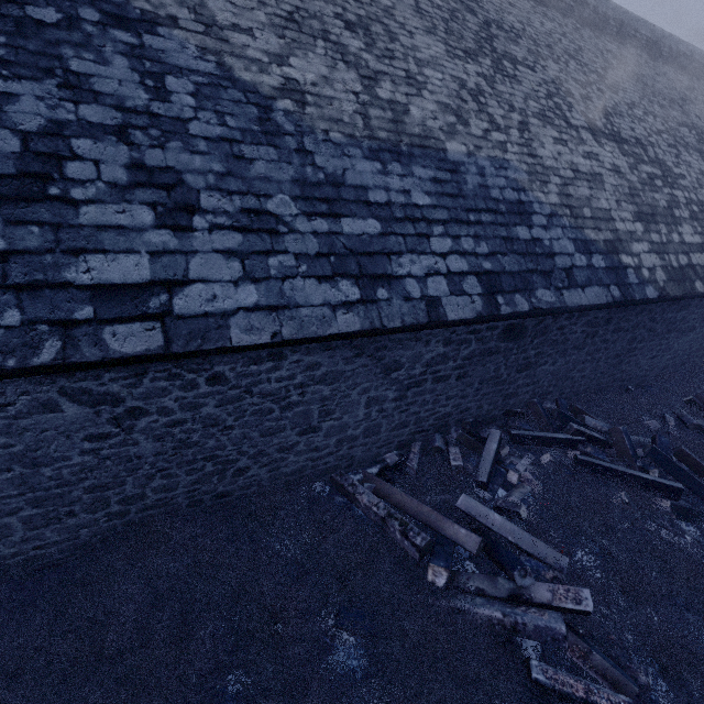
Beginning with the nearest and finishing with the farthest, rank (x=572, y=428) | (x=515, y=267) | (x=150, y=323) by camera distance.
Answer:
(x=150, y=323)
(x=515, y=267)
(x=572, y=428)

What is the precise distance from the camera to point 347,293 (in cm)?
402

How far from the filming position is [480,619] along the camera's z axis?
386cm

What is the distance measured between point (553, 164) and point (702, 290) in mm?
4509

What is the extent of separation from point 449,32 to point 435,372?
6.25 m

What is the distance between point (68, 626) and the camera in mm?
3369

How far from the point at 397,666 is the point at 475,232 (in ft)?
17.4

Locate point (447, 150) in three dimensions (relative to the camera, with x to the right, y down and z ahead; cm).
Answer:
(146, -310, 540)

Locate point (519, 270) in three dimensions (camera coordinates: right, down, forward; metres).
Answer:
(2.56, -1.25, 5.37)

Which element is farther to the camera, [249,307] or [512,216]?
[512,216]

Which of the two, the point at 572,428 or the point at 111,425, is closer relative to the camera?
the point at 111,425

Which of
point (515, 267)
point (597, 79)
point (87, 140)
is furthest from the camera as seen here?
point (597, 79)

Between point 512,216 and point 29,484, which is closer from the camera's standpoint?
point 29,484

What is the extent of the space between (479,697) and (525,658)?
0.97 meters

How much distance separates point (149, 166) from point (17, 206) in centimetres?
114

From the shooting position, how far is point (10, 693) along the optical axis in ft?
9.87

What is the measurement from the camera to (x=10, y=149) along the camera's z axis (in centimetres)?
304

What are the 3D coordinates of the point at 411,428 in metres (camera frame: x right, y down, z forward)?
(0.99, 1.26, 5.81)

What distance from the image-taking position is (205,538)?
4.23 metres

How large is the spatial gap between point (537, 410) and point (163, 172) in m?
7.20

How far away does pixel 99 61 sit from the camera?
356 cm

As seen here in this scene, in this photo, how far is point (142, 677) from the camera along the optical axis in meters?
3.05

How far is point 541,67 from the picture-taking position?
299 inches
